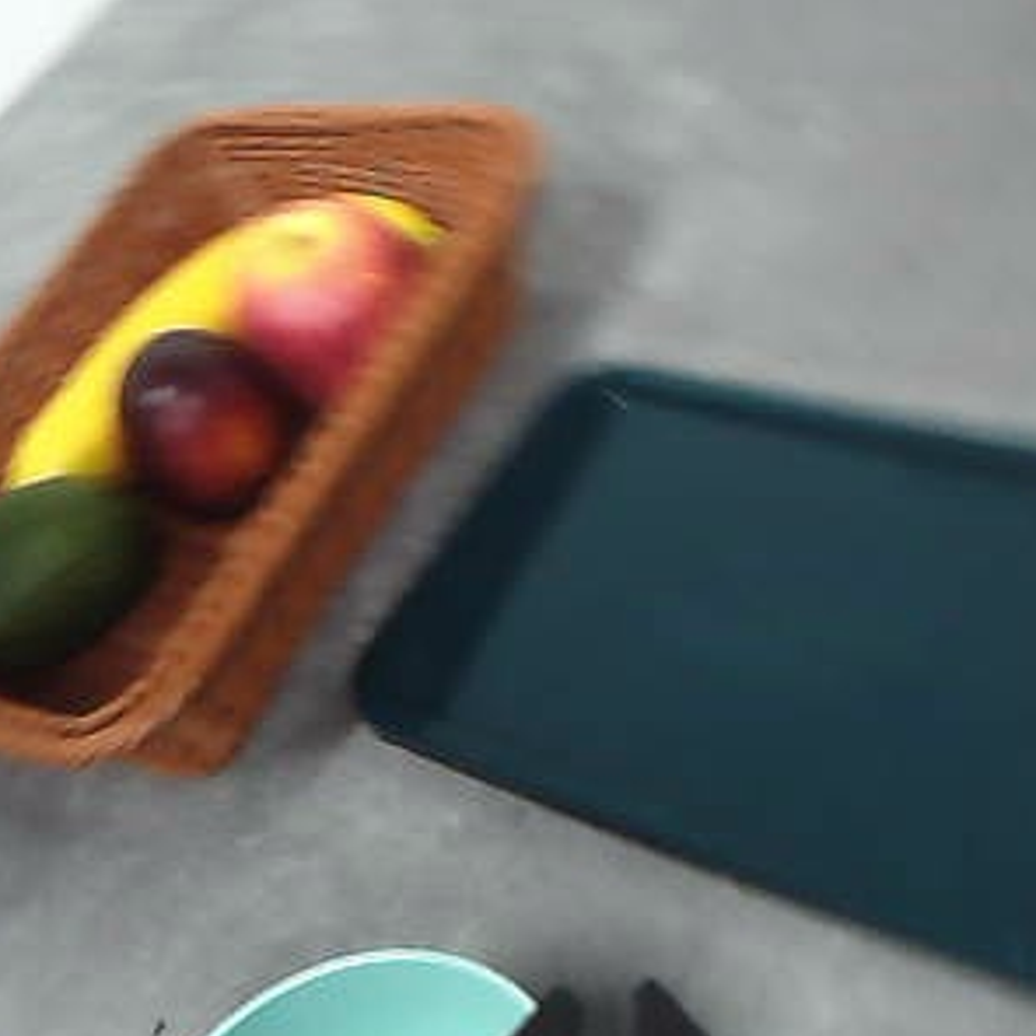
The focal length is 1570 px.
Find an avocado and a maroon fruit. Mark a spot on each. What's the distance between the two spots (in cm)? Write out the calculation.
Avocado: at (40, 568), depth ≈ 52.7 cm
Maroon fruit: at (204, 414), depth ≈ 53.5 cm
Offset across the image ≈ 7.4 cm
Depth offset = 53.5 - 52.7 = 0.8 cm
Distance = √(offset across the image² + depth offset²) = √(7.4² + 0.8²) = 7.4 cm
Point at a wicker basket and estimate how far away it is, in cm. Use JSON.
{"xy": [239, 670], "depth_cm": 50.0}
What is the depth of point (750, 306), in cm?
56.3
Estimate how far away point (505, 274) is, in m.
0.575
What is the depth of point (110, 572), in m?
0.541
